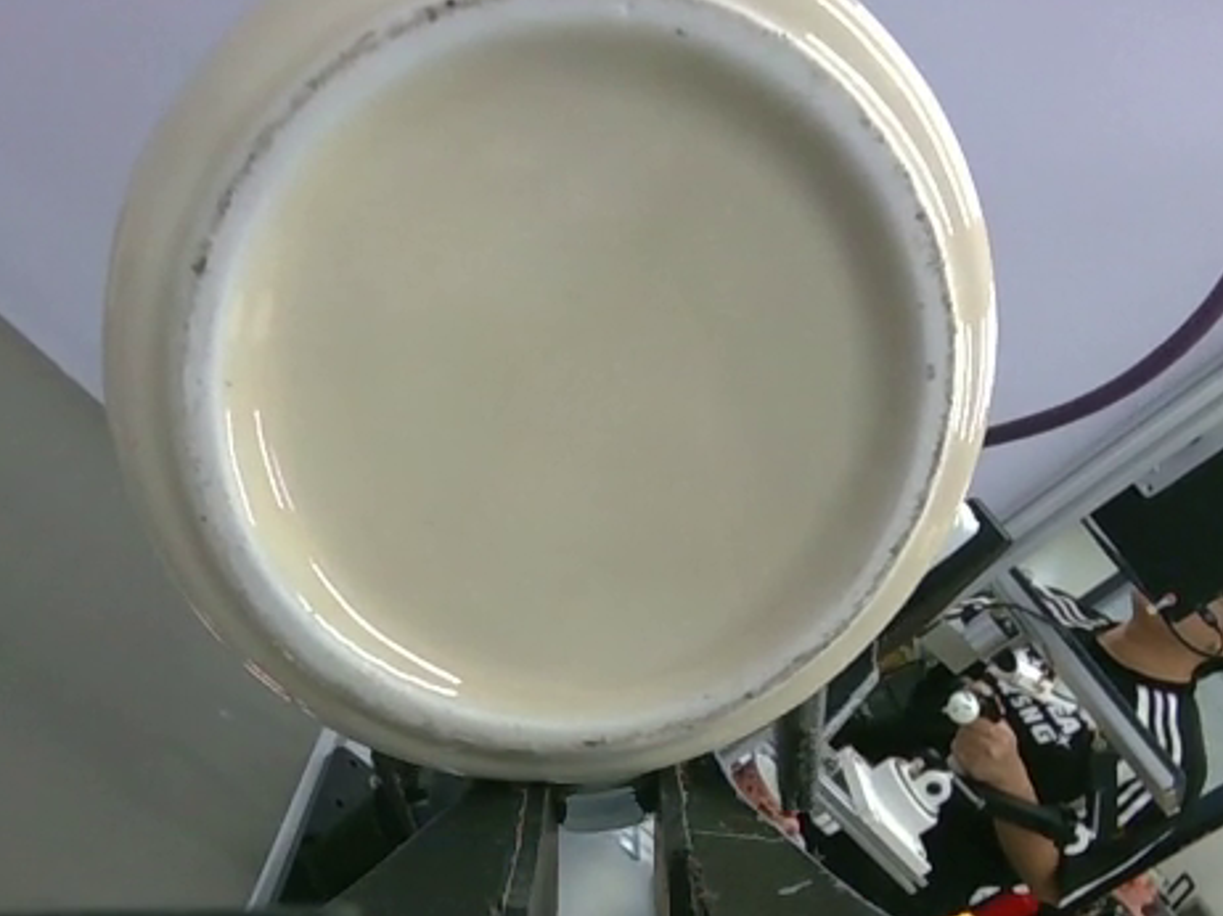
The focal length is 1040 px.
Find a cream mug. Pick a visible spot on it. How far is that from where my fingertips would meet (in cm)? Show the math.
Where the fingertips would meet: pixel (607, 733), depth: about 14.9 cm
Cream mug: pixel (549, 300), depth: about 9.5 cm
Forward = object depth - fingertip depth = 9.5 - 14.9 = -5.4 cm
Right of the fingertips: about -0.6 cm
Down from the fingertips: about -4.7 cm
Straight-line distance = sqrt(forward^2 + right^2 + down^2) = sqrt((-5.4)^2 + (-0.6)^2 + (-4.7)^2) = 7.2 cm
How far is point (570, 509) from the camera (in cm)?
10.1
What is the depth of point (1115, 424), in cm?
80.8
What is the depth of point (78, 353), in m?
0.708
